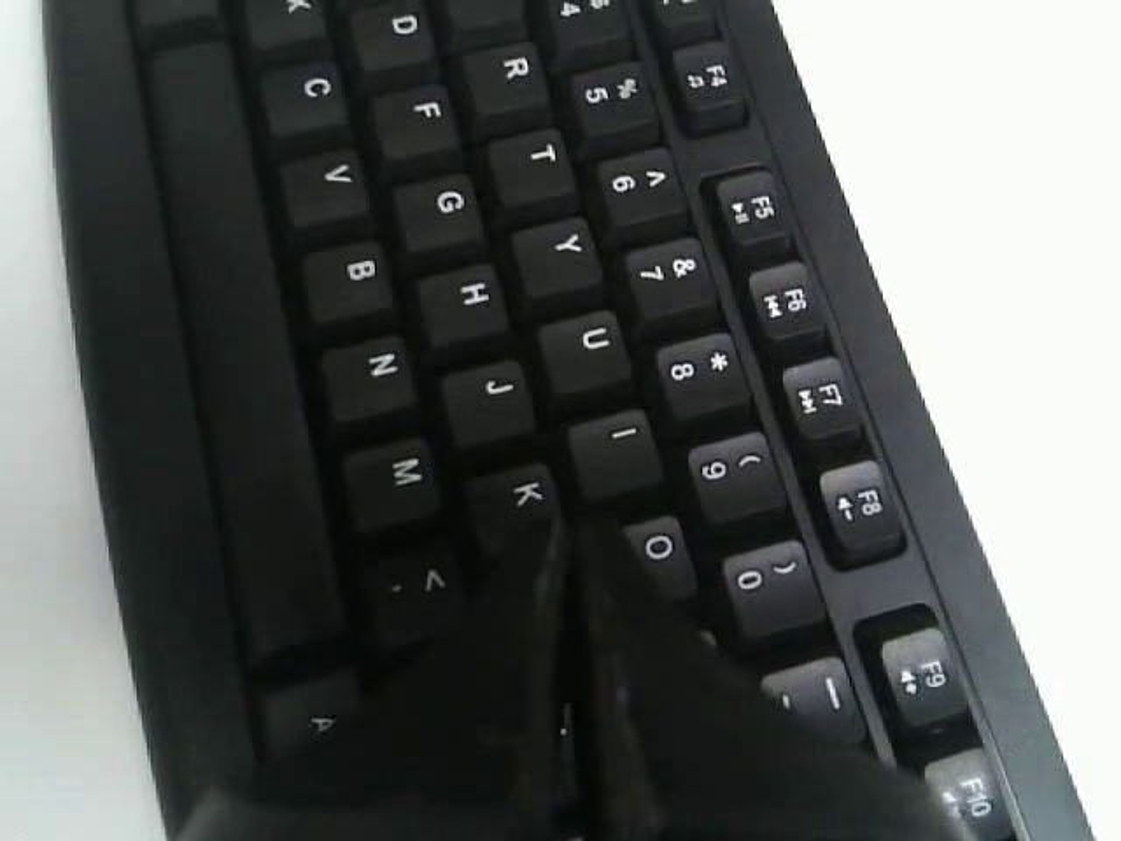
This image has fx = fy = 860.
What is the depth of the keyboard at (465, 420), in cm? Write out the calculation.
True size ≈ 15.0 cm
Edge pixels: (91, 420), (929, 420)
Size in the image = 929 - 91 = 838 px
Depth = focal length * true size / size in the image = 860 * 15.0 / 838 = 15.4 cm
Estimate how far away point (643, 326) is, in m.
0.156
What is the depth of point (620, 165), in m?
0.163
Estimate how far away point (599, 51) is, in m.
0.170
